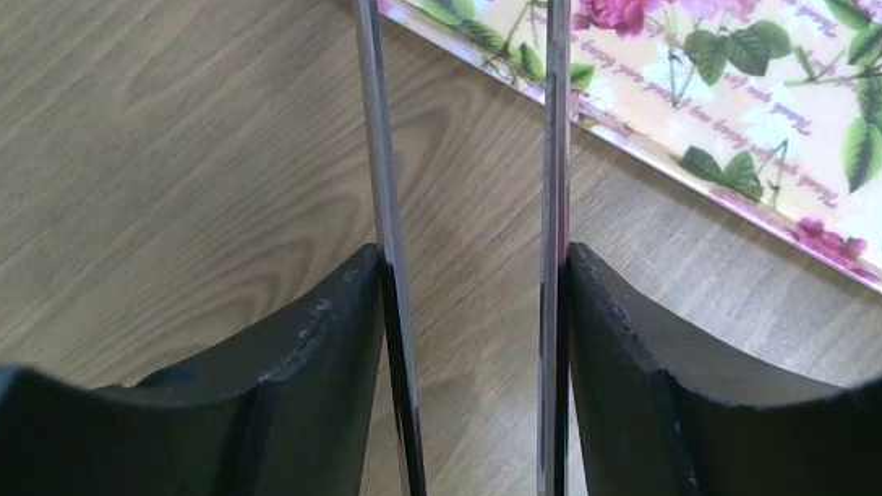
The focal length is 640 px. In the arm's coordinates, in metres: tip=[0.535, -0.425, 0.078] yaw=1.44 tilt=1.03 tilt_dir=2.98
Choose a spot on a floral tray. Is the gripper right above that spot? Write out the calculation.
Floral tray: pixel (767, 2)
Where the gripper would land: (465, 265)
Offset right in the picture: about 0.105 m
Offset up in the picture: about 0.089 m
Picture right, in the arm's axes = (cos(yaw), sin(yaw)) = (cos(1.44), sin(1.44)) = (0.130, 0.991)
Picture up, in the arm's axes = (-sin(yaw), cos(yaw)) = (-0.991, 0.130)
Move = offset right * picture right + offset up * picture up = 0.105 * (0.130, 0.991) + 0.089 * (-0.991, 0.130) = (-0.075, 0.116) m
New position = tip + move = (0.535, -0.425) + (-0.075, 0.116) = (0.460, -0.309) m
Distance to move = sqrt((-0.075)^2 + 0.116^2) = 0.138 m
Lined up (within 0.02 m)? 0.138 >= 0.02, so no
